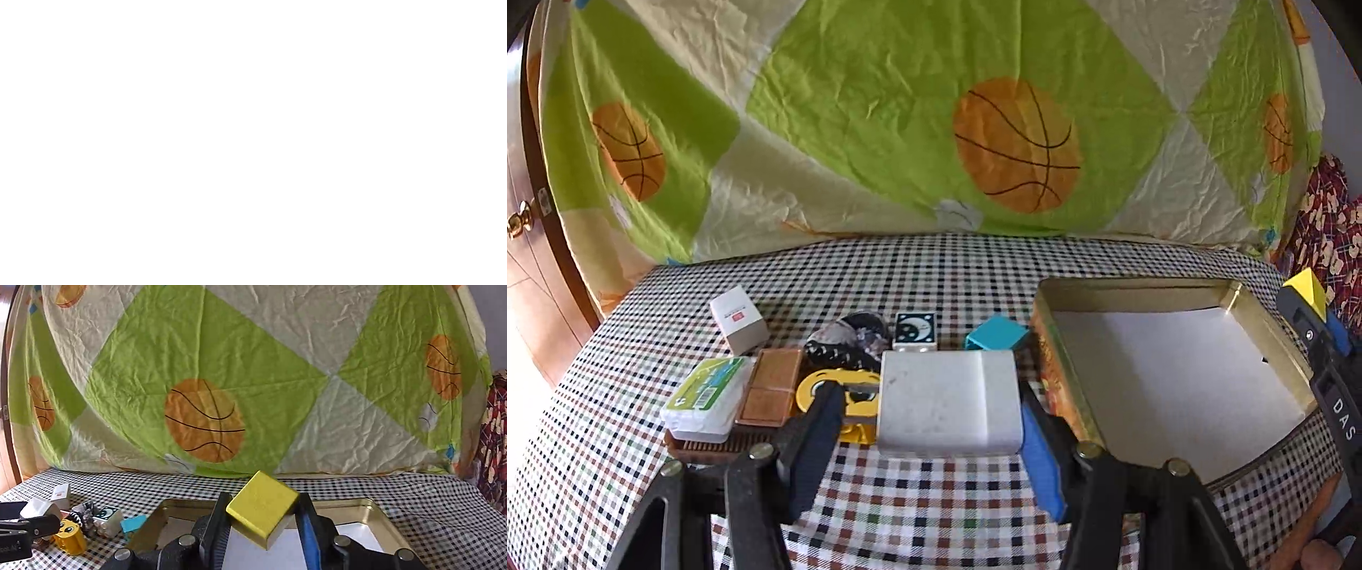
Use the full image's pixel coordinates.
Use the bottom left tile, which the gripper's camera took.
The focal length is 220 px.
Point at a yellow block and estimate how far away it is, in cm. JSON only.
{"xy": [262, 507], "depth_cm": 9.8}
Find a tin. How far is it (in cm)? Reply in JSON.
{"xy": [364, 513], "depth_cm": 27.1}
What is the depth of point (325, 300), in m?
0.344
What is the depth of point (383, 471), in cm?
42.9
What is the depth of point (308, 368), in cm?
37.6
